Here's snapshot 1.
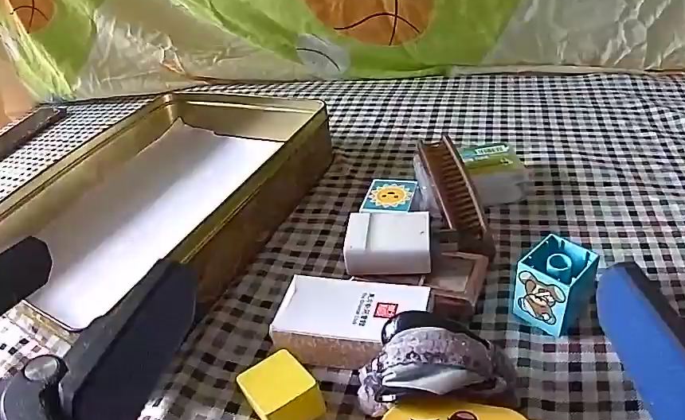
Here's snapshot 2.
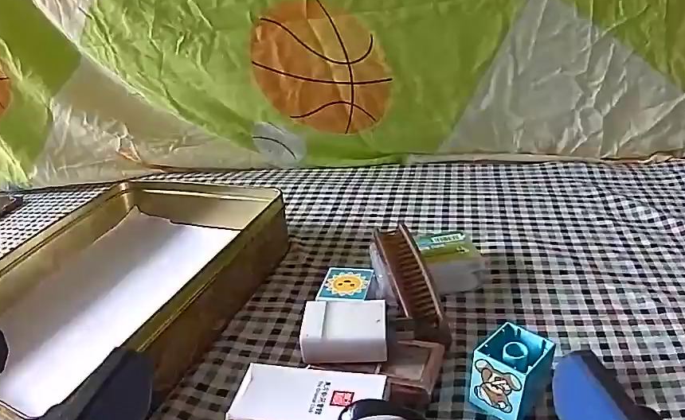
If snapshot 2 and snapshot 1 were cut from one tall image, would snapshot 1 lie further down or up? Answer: Down.
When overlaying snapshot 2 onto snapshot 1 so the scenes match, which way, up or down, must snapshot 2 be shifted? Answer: Up.
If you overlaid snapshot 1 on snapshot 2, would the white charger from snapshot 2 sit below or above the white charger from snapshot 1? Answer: Below.
